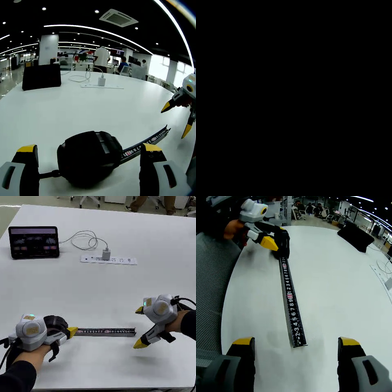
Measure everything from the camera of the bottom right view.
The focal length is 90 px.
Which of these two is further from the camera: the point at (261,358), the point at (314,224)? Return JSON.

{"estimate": "point at (314,224)"}

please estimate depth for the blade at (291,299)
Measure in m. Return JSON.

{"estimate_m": 0.18}

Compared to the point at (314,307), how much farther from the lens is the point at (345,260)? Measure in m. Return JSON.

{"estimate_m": 0.10}

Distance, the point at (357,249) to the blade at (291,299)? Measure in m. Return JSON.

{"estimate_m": 0.49}

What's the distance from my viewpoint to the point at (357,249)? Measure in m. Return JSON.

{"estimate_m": 0.36}

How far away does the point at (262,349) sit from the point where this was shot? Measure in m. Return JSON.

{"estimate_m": 0.13}

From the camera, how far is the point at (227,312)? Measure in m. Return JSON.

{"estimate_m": 0.17}

